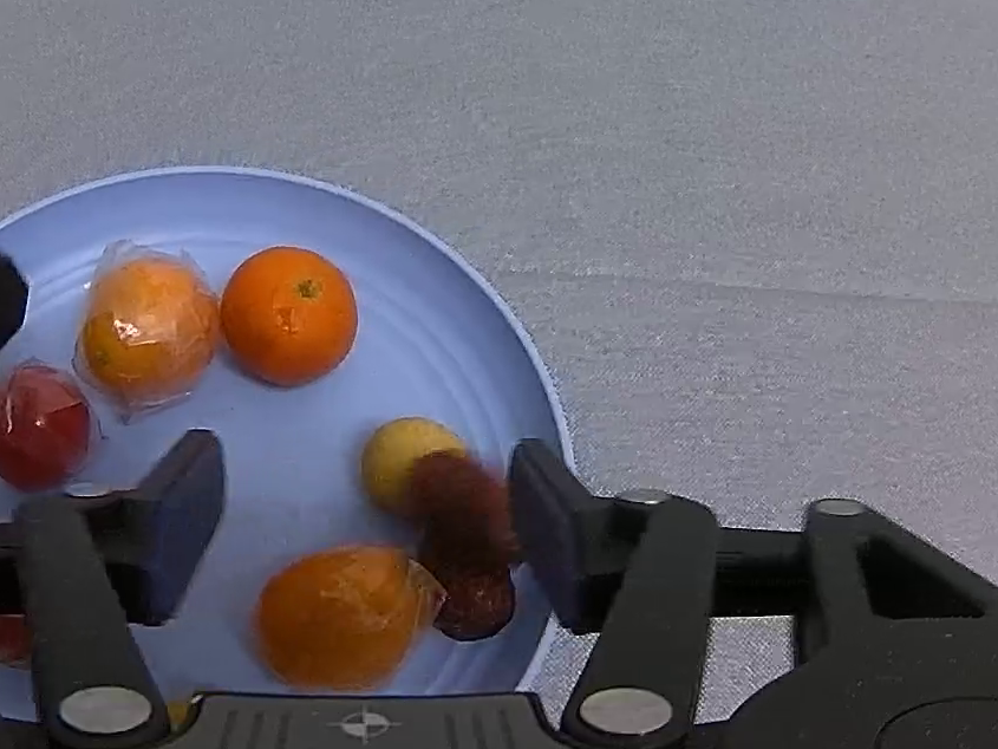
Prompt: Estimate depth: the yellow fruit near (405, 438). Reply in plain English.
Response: It's roughly 22.1 centimetres from the lens.

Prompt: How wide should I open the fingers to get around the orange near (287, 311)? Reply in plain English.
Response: Around 3.7 centimetres, I'd say.

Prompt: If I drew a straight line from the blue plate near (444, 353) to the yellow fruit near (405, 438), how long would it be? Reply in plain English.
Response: roughly 3.6 centimetres

